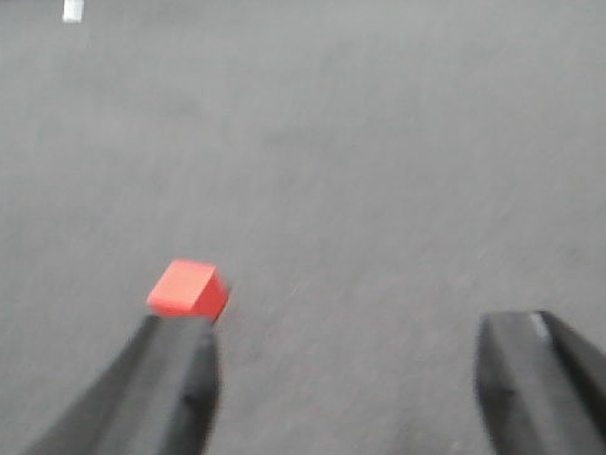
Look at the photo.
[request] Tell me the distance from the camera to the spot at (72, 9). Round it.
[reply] Approximately 0.95 meters.
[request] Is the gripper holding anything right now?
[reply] No, there is nothing between its fingers.
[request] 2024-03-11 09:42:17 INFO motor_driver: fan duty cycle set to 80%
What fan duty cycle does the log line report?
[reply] 80%
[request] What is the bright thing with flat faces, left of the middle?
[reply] It is a small red block.
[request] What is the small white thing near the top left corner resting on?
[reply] It is resting on the grey surface.
